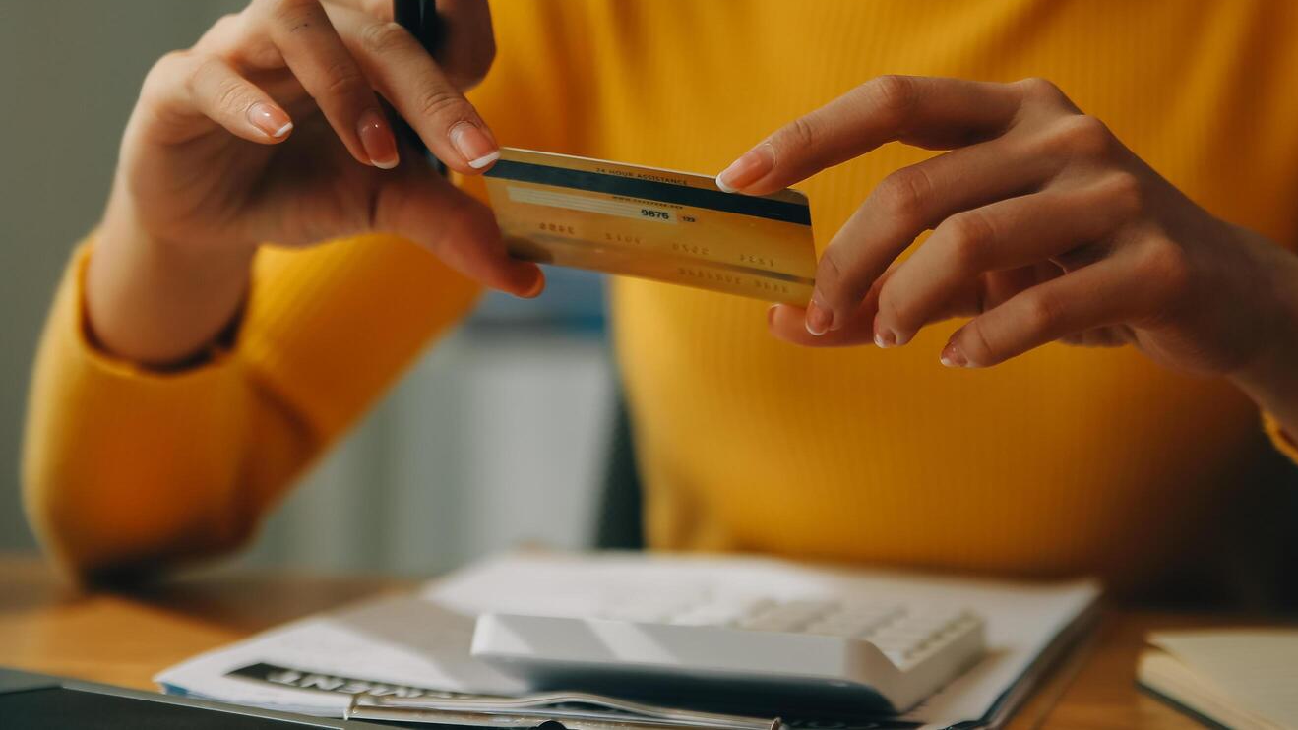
How far away does the white calculator sit from the point where this was shot?
(A) 88.3 centimeters
(B) 48.1 centimeters
B

How far away does the gold credit card sit from the point where this was shot?
(A) 13.4 centimeters
(B) 49.0 centimeters
(C) 25.6 centimeters
B

How far away does the spot at pixel (776, 34) sit from the point where this was shot?
(A) 73.3 centimeters
(B) 124.2 centimeters
A

How far away does the spot at pixel (55, 452) sit from the point where this was shot?
(A) 42.5 centimeters
(B) 66.9 centimeters
B

